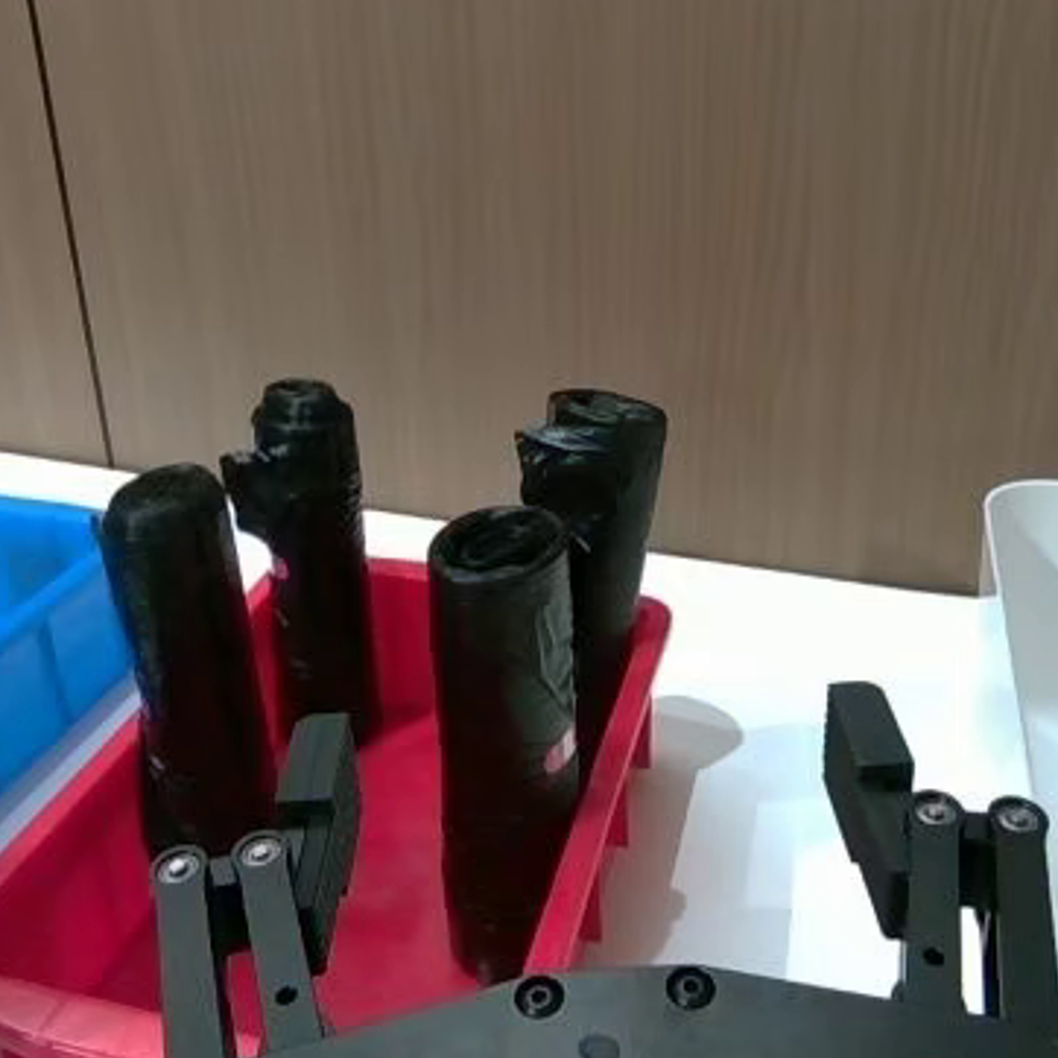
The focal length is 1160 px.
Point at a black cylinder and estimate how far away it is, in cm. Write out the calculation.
Pixel: (495, 562)
Opposite edges: (441, 747), (573, 741)
Span in pixels = √((573 - 441)² + (747 - 741)²) = 132 px
Real span ≈ 4.1 cm
Depth = focal length × real span / span in pixels = 1160 × 4.1 / 132 = 36.0 cm
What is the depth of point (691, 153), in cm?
57.7
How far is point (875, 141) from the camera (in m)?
0.548
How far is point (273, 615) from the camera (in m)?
0.486
